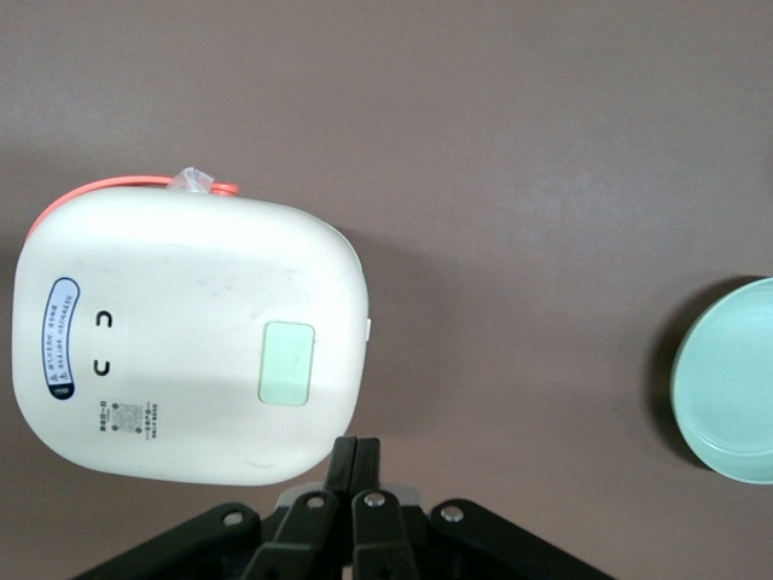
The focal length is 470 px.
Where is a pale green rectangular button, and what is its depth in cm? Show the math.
Position in the image: (286, 363)
Opposite edges: (282, 405), (290, 322)
Apparent size = √((290 − 282)² + (405 − 322)²) = 83 px
True size ≈ 4.6 cm
Distance from the camera = focal length × true size / apparent size = 470 × 4.6 / 83 = 26.0 cm
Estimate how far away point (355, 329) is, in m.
0.252
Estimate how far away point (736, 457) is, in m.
0.448
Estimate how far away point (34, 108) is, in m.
0.392
